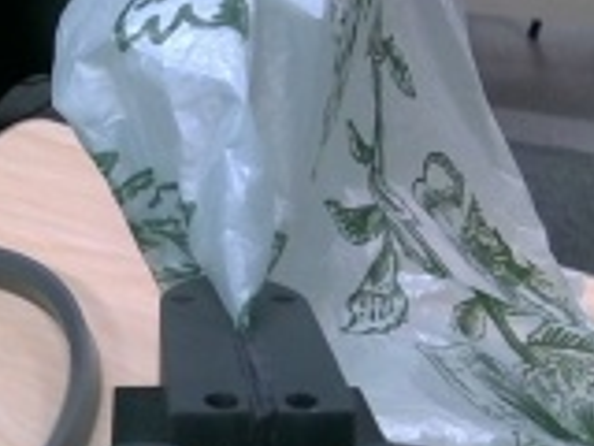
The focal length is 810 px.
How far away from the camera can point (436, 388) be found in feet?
0.57

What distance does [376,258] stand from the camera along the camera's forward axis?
7.24 inches

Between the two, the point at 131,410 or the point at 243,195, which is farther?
the point at 243,195

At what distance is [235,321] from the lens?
106mm

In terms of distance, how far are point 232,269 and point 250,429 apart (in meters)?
0.04

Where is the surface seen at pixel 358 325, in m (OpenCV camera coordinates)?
(0.012, 0.022, 0.176)

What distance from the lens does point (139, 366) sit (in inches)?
16.29

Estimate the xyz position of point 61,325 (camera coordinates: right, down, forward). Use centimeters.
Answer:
(-13.3, 5.7, 44.0)

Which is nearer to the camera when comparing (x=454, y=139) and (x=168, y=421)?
(x=168, y=421)

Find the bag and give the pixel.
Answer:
[335, 87]

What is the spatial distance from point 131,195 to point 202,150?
0.02m

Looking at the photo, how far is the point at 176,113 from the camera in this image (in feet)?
0.43

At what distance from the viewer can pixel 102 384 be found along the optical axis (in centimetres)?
40.3

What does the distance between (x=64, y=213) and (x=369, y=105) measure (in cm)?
38.6

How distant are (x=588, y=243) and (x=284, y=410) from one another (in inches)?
56.26

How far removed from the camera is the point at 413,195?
0.650 ft

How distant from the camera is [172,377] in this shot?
0.279 ft

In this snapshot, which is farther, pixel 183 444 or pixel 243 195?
pixel 243 195
